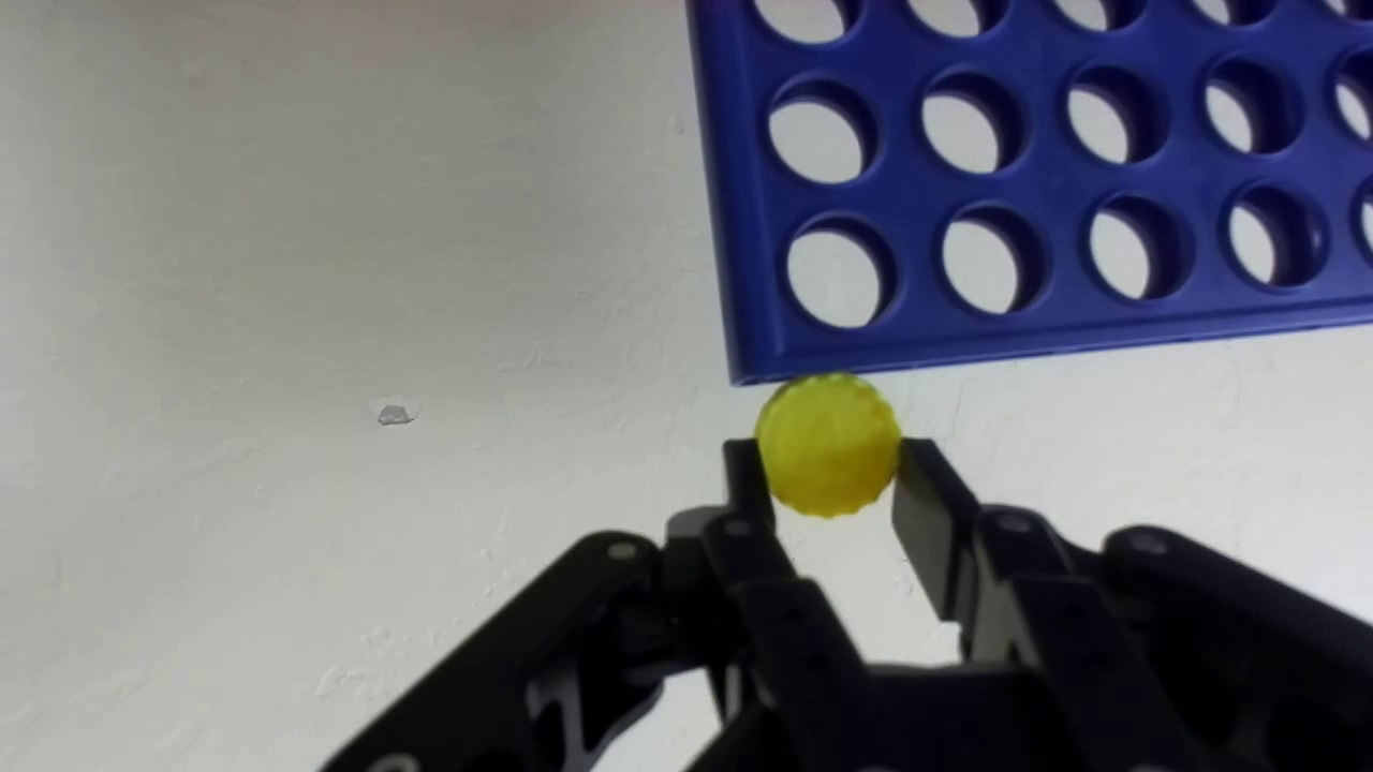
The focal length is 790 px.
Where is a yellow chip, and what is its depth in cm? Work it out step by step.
Location: (827, 430)
Opposite edges: (811, 377), (849, 513)
Span in the image = √((849 − 811)² + (513 − 377)²) = 141 px
Physical span ≈ 3.0 cm
Distance = focal length × physical span ÷ span in the image = 790 × 3.0 ÷ 141 = 16.8 cm
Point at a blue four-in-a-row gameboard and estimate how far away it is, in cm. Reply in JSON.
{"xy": [1274, 57], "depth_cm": 18.8}
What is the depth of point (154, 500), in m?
0.314
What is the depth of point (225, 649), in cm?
31.4
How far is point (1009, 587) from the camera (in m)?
0.104
